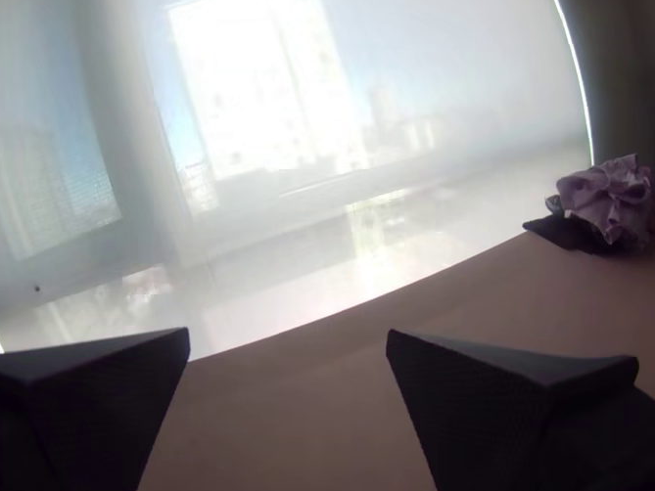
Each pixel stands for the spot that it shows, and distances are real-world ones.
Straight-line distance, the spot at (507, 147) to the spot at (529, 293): 479 millimetres.
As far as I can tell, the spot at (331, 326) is 532 millimetres from the camera.
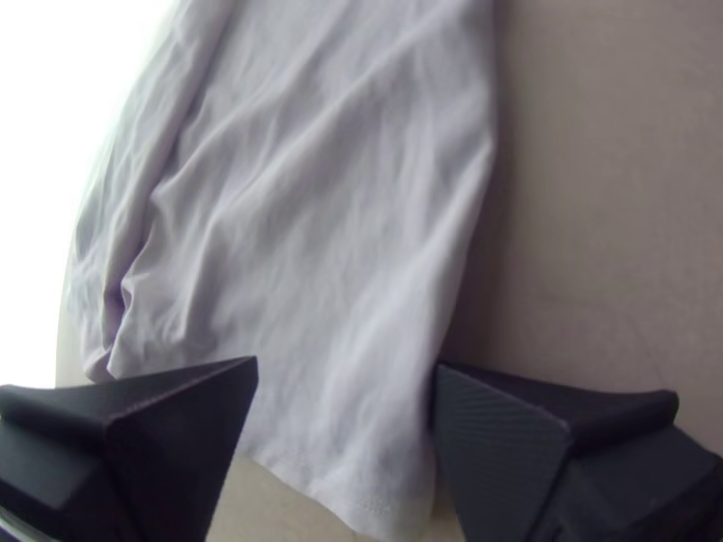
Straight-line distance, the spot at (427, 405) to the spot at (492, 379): 33 millimetres.
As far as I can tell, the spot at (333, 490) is 115 millimetres from the camera.
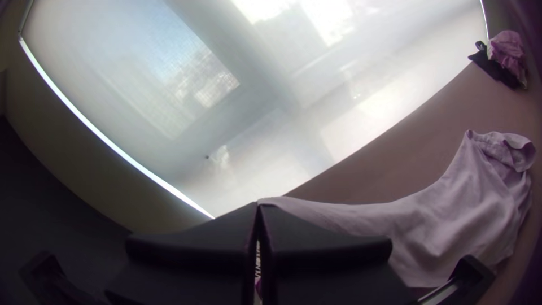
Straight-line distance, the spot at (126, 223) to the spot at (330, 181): 1159 millimetres.
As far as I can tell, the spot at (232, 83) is 493 millimetres from the camera.
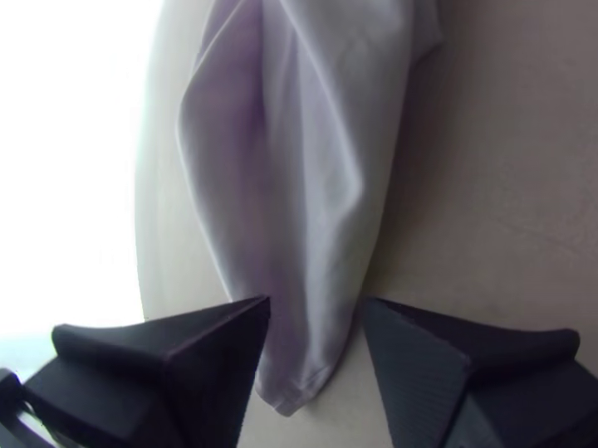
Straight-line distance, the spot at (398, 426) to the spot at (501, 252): 71 millimetres.
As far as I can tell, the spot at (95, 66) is 419 millimetres from the camera.
